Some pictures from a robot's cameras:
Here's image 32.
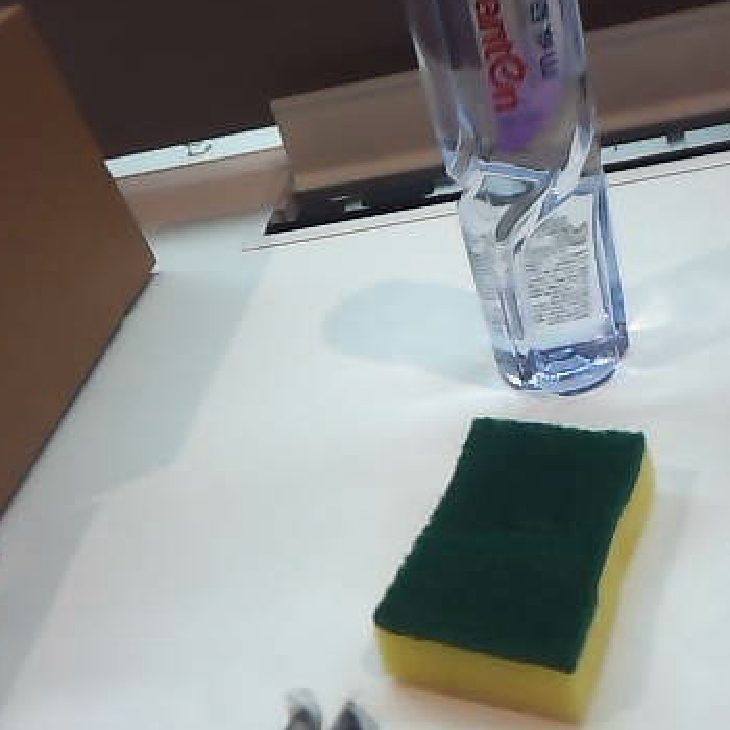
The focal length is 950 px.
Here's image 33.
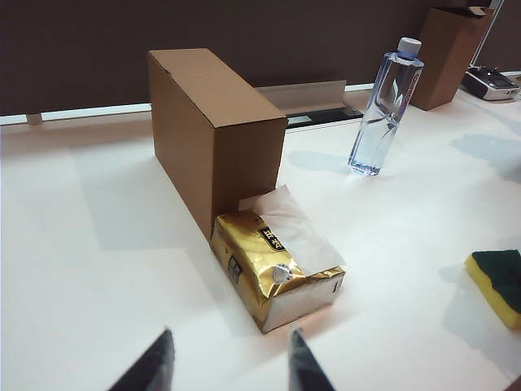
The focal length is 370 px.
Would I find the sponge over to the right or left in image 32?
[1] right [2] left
1
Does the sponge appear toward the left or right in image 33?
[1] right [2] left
1
